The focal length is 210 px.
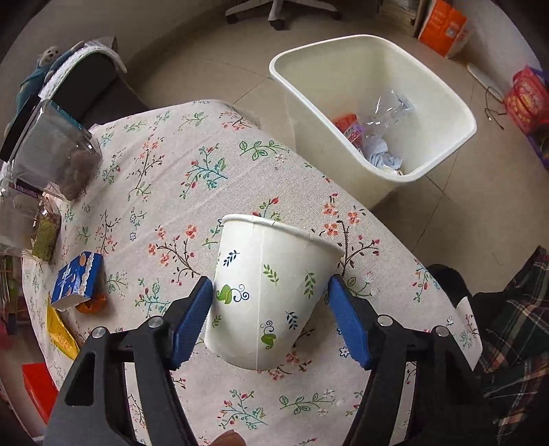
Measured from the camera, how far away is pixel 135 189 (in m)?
0.188

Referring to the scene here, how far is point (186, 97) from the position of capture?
1.854 ft

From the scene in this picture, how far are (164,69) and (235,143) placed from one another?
0.899m

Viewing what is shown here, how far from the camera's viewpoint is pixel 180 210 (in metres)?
0.173

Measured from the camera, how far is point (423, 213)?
0.388 meters

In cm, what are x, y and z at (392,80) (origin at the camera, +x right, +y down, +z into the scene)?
(20.4, -24.5, 24.6)

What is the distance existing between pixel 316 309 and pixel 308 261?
0.190 ft

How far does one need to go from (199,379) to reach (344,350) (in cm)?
12.1

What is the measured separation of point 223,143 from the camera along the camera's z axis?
0.181 m

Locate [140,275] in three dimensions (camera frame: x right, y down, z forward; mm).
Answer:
(-120, 45, 166)

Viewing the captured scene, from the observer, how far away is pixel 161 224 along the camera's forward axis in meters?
0.173

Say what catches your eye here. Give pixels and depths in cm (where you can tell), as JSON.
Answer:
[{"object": "white paper cup", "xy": [271, 292], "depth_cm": 9.9}, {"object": "yellow wrapper", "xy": [62, 333]}, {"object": "floral tablecloth", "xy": [165, 165], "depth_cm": 18.7}, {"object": "white trash bin", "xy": [371, 113]}, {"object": "small blue box", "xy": [77, 278]}]

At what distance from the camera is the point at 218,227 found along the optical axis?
0.164 meters

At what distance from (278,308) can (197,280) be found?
85 millimetres

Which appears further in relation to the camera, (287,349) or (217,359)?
(217,359)

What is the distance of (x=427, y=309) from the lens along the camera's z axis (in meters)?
0.125

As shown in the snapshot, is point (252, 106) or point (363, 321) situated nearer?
point (363, 321)

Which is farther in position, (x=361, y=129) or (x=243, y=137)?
(x=361, y=129)
